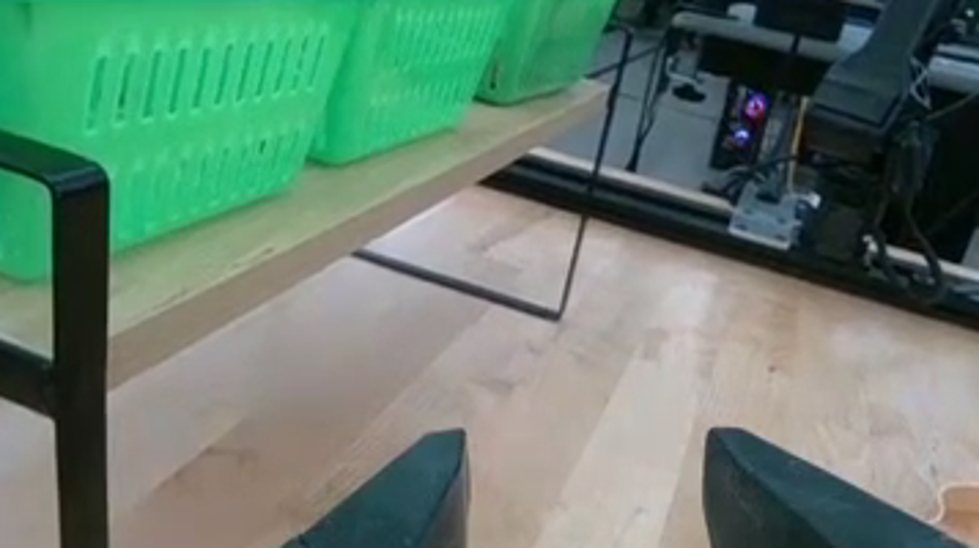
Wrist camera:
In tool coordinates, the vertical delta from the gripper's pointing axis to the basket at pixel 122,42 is 4.6 centimetres up.
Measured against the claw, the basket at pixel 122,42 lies left.
